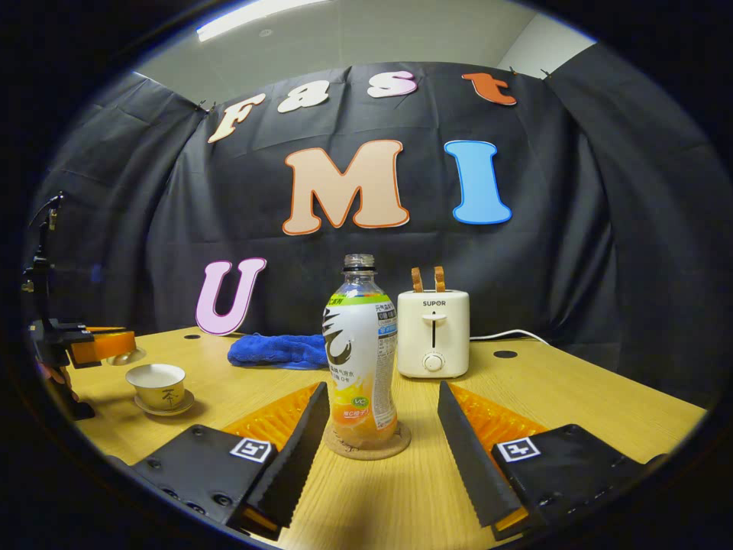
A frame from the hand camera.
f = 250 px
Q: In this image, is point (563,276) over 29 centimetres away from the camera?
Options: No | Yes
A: Yes
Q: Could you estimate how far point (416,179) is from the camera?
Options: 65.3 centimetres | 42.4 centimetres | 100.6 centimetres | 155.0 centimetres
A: 65.3 centimetres
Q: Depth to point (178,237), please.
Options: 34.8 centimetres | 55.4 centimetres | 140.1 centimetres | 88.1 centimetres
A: 88.1 centimetres
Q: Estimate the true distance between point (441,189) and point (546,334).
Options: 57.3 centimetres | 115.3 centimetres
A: 57.3 centimetres
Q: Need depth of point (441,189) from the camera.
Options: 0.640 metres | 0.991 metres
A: 0.640 metres
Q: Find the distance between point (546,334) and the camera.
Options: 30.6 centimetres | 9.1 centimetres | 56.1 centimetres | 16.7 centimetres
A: 56.1 centimetres
